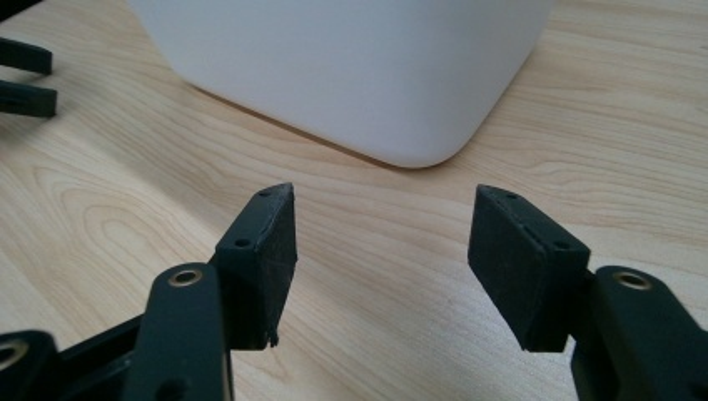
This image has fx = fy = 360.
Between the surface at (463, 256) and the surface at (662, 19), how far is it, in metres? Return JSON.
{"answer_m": 0.237}

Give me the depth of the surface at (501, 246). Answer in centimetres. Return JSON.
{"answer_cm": 8.6}

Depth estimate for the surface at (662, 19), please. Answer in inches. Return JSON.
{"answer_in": 9.8}

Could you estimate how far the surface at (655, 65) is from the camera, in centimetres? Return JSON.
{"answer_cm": 22.3}

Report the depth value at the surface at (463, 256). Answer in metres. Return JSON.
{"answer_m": 0.168}

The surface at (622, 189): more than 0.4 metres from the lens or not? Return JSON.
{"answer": false}

